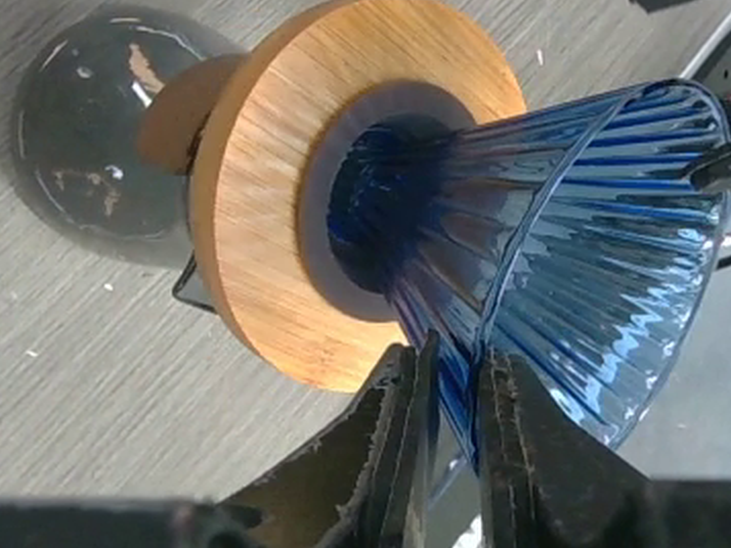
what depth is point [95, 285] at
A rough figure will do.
Roughly 313 millimetres.
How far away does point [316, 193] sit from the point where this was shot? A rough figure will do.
184 millimetres or so.
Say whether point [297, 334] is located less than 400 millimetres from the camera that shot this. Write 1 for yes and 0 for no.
1
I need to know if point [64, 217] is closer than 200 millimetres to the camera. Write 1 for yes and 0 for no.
0
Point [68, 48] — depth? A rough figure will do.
Estimated at 282 millimetres.
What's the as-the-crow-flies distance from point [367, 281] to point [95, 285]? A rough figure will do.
Just about 153 millimetres.
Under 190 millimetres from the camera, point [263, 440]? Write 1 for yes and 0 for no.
0
